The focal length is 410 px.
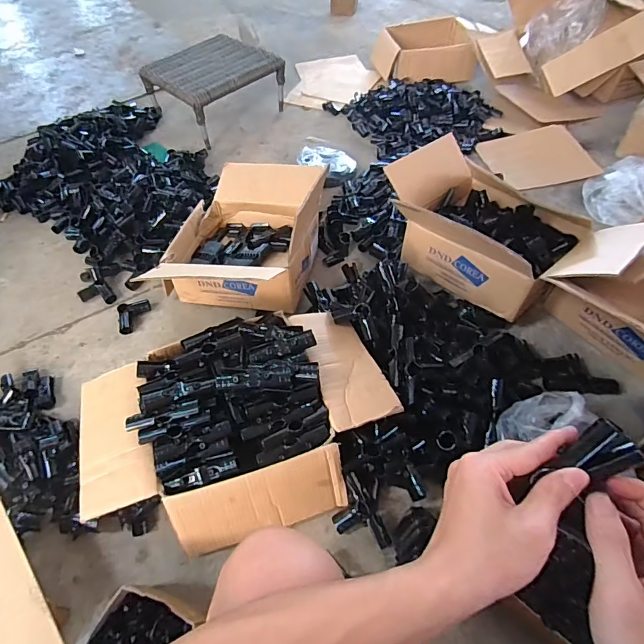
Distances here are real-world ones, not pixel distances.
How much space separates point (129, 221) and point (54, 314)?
33.0 cm

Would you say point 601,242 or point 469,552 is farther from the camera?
point 601,242

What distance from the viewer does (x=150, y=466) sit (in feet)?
2.247

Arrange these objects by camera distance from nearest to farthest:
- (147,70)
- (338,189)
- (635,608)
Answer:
(635,608)
(338,189)
(147,70)

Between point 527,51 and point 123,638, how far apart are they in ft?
7.312

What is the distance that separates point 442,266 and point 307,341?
0.441 metres

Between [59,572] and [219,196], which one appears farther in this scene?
[219,196]

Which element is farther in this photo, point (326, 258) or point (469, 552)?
point (326, 258)

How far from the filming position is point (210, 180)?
1.334 metres

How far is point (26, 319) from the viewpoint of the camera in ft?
3.361

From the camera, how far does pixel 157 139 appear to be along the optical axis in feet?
5.111

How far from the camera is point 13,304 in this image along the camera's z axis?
105.1cm

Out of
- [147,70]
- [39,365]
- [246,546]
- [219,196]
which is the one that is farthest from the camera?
[147,70]

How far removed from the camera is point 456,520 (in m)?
0.322

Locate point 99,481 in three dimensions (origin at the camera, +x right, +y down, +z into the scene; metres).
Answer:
(-0.381, 0.271, 0.680)

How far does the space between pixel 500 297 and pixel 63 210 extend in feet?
4.341

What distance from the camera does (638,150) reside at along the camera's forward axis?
4.633 ft

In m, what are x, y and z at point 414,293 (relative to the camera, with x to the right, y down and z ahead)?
(0.196, -0.067, 0.922)

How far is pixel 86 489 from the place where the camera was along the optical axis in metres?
0.675

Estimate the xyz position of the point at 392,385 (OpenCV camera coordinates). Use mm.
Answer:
(133, 122, 840)

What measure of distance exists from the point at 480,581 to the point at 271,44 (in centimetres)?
255.3

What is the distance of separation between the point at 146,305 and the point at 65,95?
5.014ft

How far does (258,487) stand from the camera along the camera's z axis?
2.326 feet
